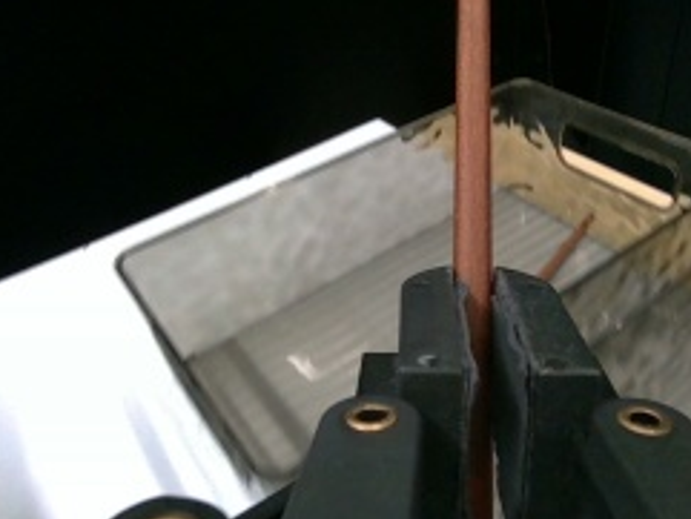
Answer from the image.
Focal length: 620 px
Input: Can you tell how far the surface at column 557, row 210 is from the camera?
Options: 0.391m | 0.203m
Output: 0.391m
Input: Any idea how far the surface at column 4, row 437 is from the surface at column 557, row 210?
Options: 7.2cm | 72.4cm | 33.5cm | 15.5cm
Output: 33.5cm
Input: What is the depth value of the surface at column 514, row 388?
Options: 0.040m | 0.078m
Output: 0.078m
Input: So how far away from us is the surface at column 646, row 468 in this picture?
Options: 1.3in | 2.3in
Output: 2.3in
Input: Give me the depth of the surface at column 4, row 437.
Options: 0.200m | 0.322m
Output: 0.322m
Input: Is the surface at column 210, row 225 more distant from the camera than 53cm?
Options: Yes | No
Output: No
